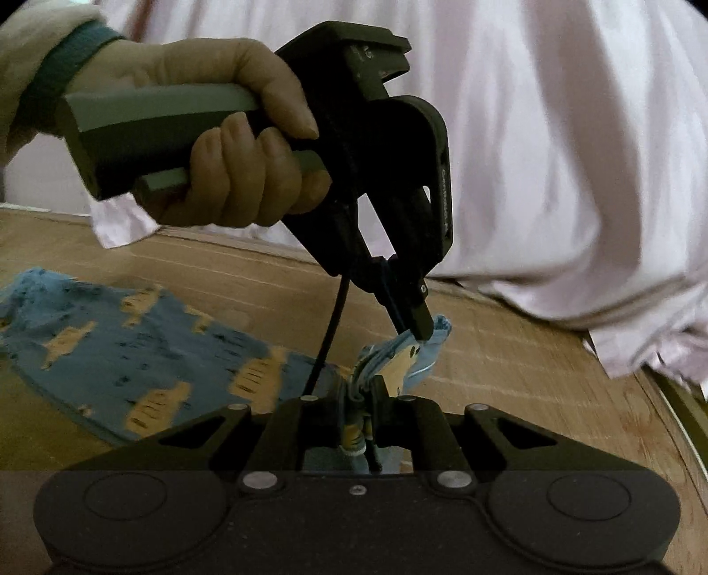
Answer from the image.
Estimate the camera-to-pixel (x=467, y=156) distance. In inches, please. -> 18.2 inches
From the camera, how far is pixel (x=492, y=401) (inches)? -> 12.7 inches
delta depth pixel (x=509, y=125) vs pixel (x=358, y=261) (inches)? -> 8.5 inches
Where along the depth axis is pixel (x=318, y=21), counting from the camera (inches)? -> 15.1 inches
